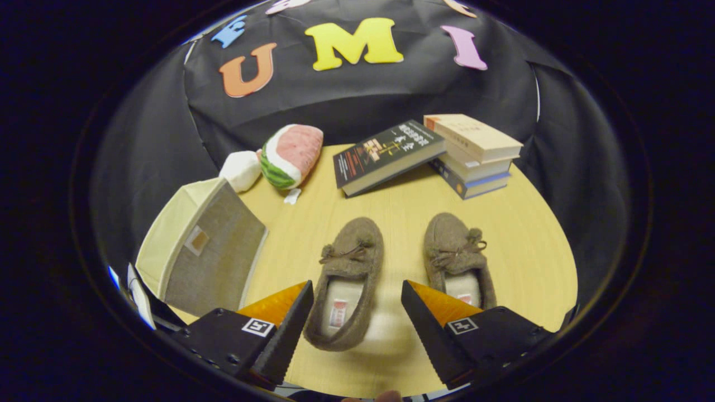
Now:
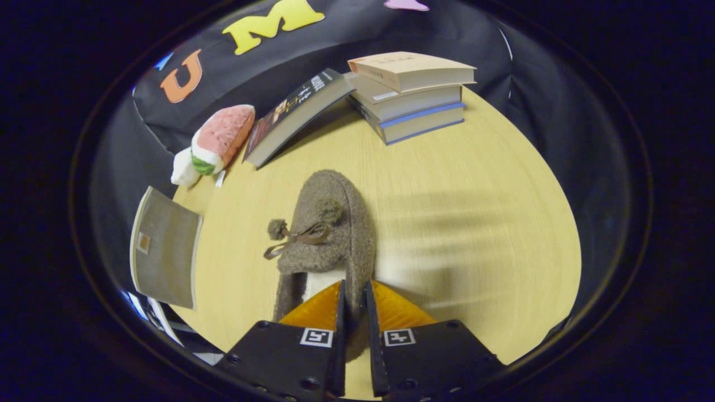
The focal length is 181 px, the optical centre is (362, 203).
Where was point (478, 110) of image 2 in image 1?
[514, 176]
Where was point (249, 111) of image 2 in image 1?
[320, 136]
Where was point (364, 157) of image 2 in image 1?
[450, 206]
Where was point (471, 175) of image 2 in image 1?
[513, 223]
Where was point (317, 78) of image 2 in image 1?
[407, 128]
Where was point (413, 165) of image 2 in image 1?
[483, 215]
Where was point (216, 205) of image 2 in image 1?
[286, 221]
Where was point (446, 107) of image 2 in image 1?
[501, 175]
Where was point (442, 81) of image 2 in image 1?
[503, 155]
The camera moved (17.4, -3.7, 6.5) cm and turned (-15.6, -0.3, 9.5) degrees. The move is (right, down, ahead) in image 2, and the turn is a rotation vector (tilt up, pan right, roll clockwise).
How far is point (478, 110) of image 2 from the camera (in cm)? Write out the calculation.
Same point in image 1: (514, 176)
Lens distortion: too large to triangulate
Depth by eye: about 28.0 cm
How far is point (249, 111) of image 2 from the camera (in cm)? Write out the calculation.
Same point in image 1: (320, 136)
Lens distortion: too large to triangulate
Depth by eye: about 42.6 cm
